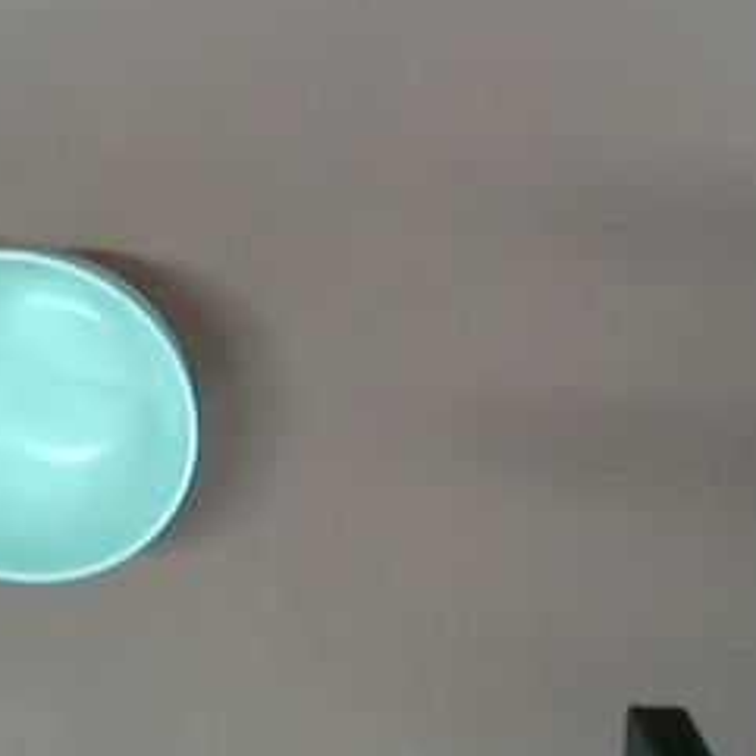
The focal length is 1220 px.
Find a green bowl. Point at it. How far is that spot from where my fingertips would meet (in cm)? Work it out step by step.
Where the fingertips would meet: pixel (279, 732), depth ≈ 16.4 cm
Green bowl: pixel (20, 412), depth ≈ 50.3 cm
Ahead = object depth - fingertip depth = 50.3 - 16.4 = 33.9 cm
Right of the fingertips ≈ -12.9 cm
Down from the fingertips ≈ -0.9 cm
Distance = √(ahead² + right² + down²) = √(33.9² + (-12.9)² + (-0.9)²) = 36.3 cm
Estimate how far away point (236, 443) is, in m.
0.51
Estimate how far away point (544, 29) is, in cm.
45.4
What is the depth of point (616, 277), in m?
0.48
